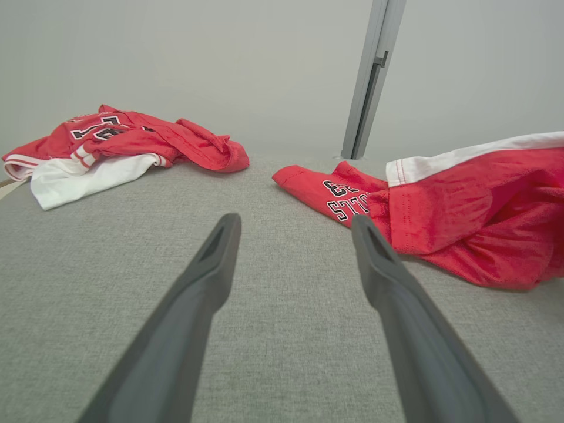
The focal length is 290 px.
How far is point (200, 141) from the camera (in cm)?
41.2
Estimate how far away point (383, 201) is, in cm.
29.0
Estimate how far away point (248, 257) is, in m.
0.246
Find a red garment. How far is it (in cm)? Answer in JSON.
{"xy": [110, 133], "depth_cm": 35.8}
